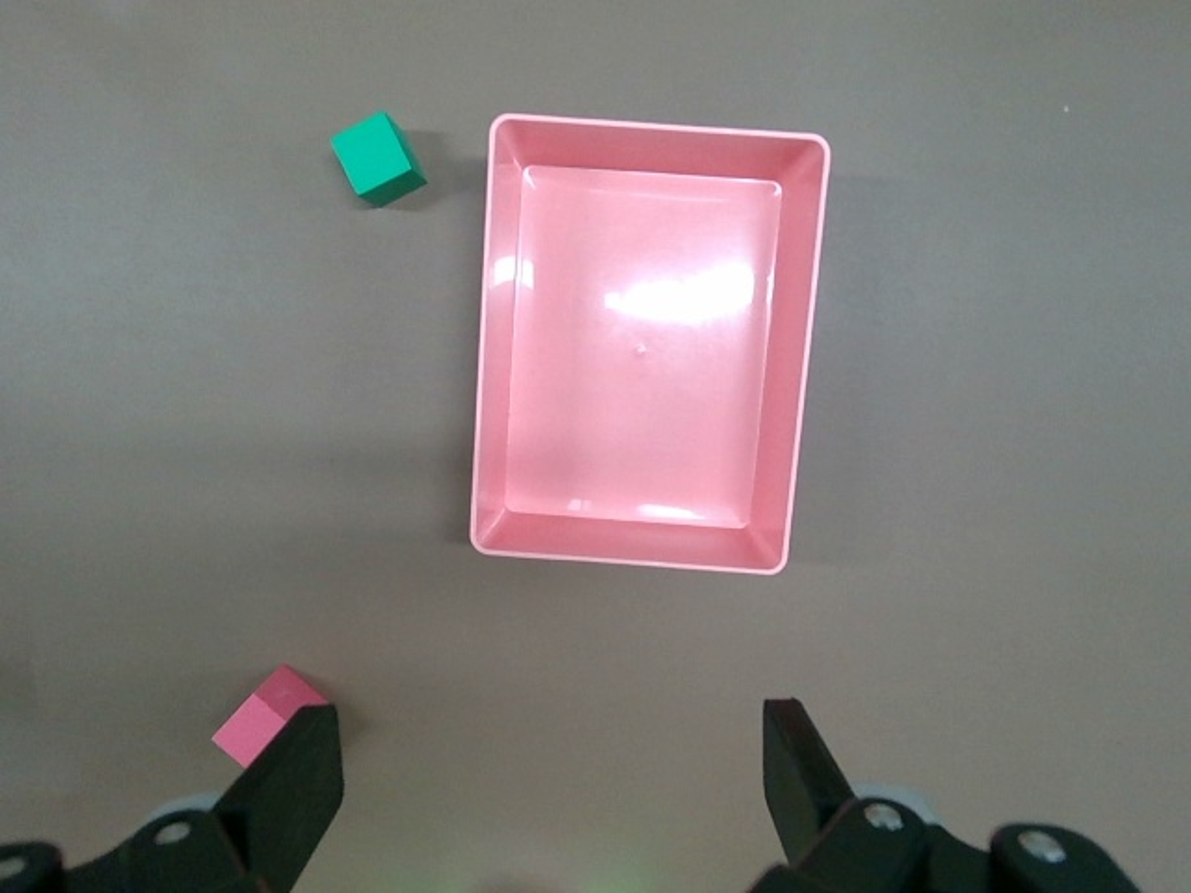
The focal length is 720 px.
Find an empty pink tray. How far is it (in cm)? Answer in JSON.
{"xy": [652, 131], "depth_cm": 51.6}
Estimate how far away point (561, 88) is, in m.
0.60
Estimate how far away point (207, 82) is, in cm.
60.0
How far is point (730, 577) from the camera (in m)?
0.65
